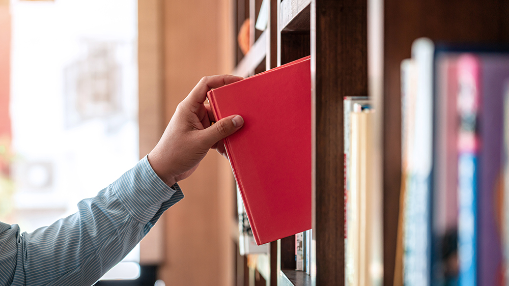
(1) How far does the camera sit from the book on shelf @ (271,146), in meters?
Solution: Around 0.566 m.
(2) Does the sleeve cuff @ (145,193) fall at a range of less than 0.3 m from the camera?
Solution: No.
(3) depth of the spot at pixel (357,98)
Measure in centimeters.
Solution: Around 49.3 cm.
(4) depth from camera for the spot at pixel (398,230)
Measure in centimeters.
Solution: Around 38.2 cm.
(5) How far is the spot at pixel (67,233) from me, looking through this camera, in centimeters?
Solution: Around 70.7 cm.
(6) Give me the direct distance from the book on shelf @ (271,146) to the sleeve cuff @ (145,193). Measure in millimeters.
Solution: Around 223 mm.
